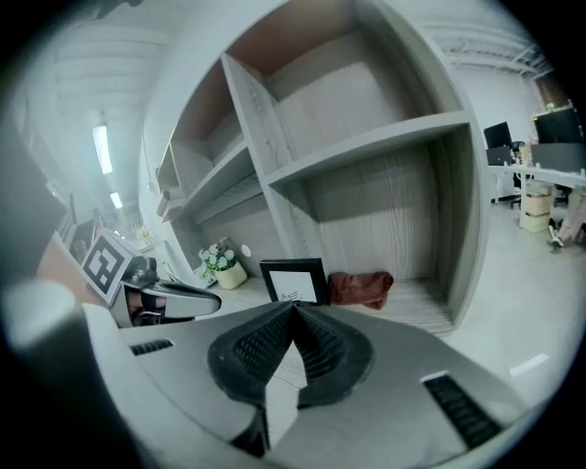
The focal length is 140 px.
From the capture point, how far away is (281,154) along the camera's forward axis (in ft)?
0.751

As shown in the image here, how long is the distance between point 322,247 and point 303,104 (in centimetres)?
32.0

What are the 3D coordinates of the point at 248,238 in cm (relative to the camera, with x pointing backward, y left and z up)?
(-46.7, 15.7, -2.7)

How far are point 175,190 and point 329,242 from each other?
1.700ft

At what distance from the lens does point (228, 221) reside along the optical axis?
1.605 feet

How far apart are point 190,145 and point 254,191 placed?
0.296 meters

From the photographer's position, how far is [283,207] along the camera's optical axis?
0.208 meters

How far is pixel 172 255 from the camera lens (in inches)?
53.21

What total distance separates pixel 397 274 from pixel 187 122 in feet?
2.194

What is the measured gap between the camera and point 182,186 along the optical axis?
335 millimetres

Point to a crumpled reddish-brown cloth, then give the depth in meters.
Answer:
[360,286], 0.264 meters

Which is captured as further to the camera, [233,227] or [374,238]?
[233,227]

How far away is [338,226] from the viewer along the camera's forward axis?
294mm

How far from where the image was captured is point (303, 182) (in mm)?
285

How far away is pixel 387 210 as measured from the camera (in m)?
0.234

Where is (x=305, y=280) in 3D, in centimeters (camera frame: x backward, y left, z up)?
(-19.3, -1.8, -7.3)

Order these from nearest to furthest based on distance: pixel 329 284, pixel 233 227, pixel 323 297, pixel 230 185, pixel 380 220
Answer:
pixel 323 297 → pixel 380 220 → pixel 329 284 → pixel 230 185 → pixel 233 227
